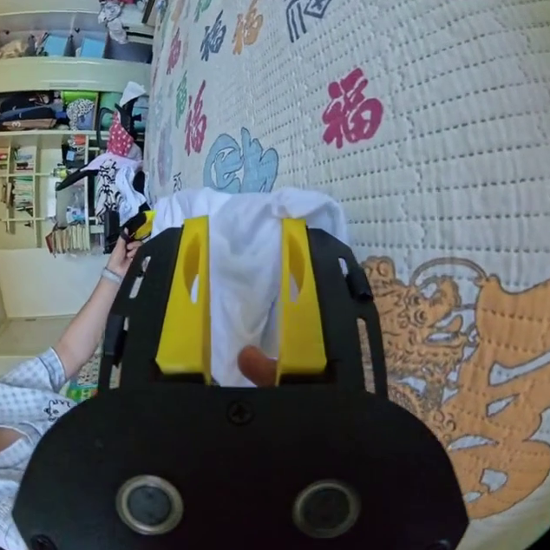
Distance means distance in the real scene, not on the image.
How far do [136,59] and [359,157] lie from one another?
9.292 feet

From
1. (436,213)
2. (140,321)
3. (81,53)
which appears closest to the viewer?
(140,321)

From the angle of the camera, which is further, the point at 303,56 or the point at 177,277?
the point at 303,56

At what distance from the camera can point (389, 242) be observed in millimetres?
118

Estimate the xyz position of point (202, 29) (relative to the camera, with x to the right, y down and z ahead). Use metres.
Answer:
(-0.102, -0.367, 0.236)

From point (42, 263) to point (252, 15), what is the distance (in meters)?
2.97

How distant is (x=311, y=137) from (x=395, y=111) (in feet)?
0.20

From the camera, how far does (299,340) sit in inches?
2.82

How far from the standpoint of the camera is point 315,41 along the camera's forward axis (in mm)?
116

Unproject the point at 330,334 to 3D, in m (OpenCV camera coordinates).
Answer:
(0.017, 0.018, 0.074)

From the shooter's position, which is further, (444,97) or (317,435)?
(444,97)

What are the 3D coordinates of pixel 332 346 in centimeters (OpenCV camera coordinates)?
(1.7, 2.1, 7.1)

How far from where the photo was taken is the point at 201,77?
10.26 inches

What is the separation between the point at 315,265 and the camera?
9.2 centimetres

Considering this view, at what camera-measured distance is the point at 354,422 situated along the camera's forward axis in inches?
2.03

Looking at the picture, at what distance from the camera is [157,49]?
0.58m

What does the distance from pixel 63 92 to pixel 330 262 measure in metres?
2.70

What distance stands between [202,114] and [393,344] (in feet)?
1.09

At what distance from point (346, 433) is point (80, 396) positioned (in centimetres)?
195.3

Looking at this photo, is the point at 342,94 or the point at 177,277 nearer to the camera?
the point at 177,277

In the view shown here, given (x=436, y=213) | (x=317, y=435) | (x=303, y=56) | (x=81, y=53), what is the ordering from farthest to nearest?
(x=81, y=53), (x=303, y=56), (x=436, y=213), (x=317, y=435)

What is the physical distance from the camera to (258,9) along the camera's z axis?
0.470 ft

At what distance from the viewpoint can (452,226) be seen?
3.59 inches
